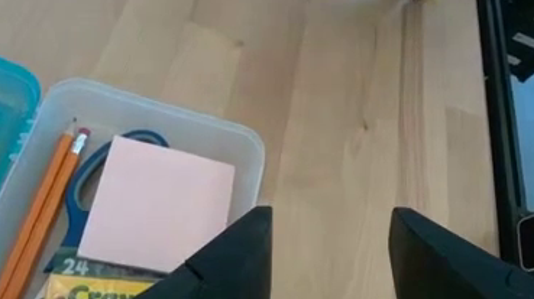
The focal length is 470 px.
Robot self-check: advance 8.4 cm in gripper direction; still short of the pencils at (39, 215)? Return a boolean. Answer: true
Robot self-check: advance 10 cm in gripper direction; still short of the case at (242, 149)? Return a boolean. Answer: true
How much left-right adjustment before the fingers are lined up with the pencils at (39, 215)? I need it in centimetres. Answer: The side offset from the fingertips to the pencils at (39, 215) works out to 15.1 cm to the left.
To grab the case at (242, 149), do I steer left or right? Answer: To center on the case at (242, 149), the arm must translate left.
